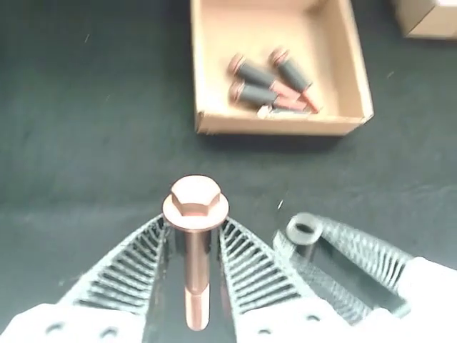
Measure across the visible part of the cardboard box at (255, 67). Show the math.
Physical size ~ 15.5 cm
Opposite edges: (194, 67), (364, 67)
Apparent size = 364 - 194 = 170 px
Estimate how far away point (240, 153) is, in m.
0.295
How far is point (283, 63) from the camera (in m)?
0.306
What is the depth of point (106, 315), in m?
0.072
